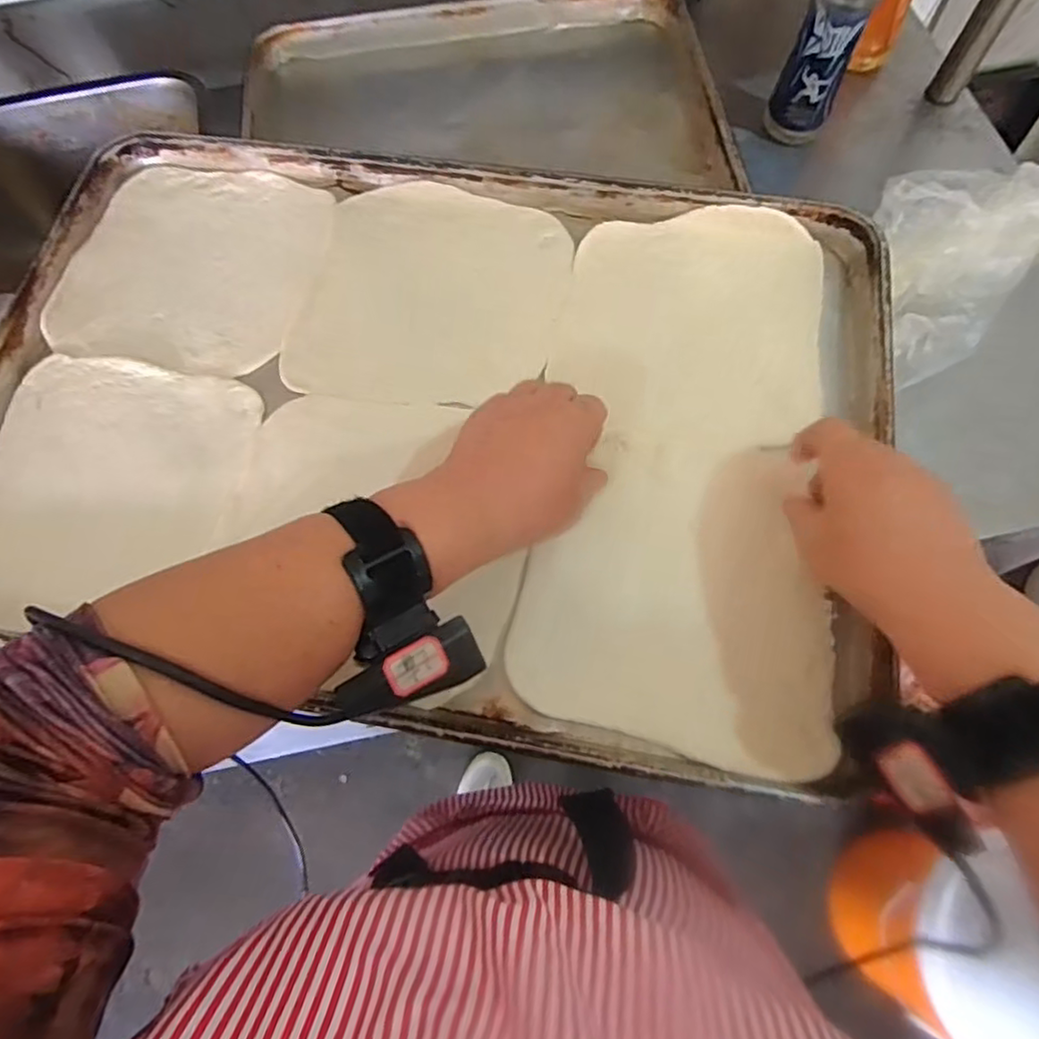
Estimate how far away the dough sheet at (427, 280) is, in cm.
47.9
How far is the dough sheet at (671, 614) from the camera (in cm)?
39.4
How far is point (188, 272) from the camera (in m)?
0.497
